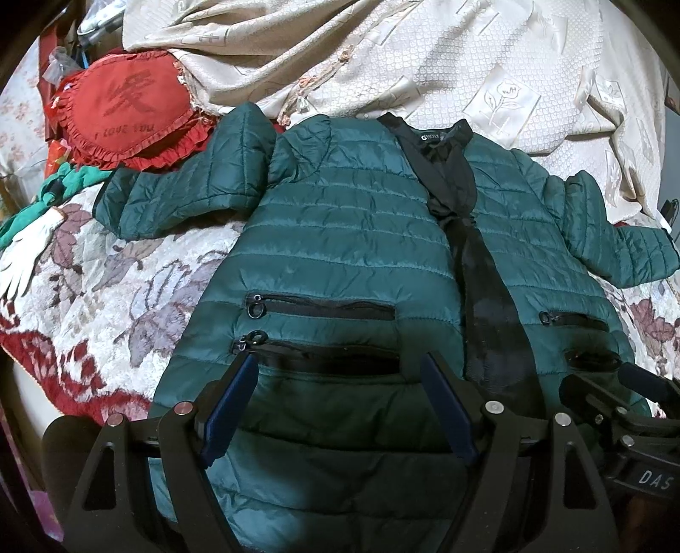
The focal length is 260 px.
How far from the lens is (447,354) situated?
156 mm

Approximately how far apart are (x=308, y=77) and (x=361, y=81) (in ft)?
0.313

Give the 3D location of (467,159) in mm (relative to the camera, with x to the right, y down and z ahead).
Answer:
(198, -196, 339)

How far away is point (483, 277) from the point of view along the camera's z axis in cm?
21.0

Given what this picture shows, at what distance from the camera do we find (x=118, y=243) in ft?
1.032

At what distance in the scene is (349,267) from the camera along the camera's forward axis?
21.7 centimetres

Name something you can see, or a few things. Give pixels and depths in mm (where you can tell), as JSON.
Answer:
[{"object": "green jacket", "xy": [340, 238], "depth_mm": 241}, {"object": "beige blanket", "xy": [467, 55]}, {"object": "red pillow", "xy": [123, 114]}, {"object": "bed", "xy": [98, 289]}]

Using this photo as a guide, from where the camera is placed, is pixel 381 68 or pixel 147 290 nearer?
pixel 147 290

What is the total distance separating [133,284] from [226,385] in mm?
256

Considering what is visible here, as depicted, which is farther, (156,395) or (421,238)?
(421,238)

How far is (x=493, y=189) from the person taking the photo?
0.322 metres

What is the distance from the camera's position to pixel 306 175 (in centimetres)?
32.7

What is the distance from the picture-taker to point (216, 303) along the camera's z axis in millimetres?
188

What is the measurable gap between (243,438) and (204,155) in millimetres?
325

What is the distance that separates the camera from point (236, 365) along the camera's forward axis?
0.313 feet

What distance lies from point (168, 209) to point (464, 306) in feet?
1.132

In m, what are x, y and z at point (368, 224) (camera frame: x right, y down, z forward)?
(0.029, -0.061, 0.258)

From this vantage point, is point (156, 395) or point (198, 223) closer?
point (156, 395)
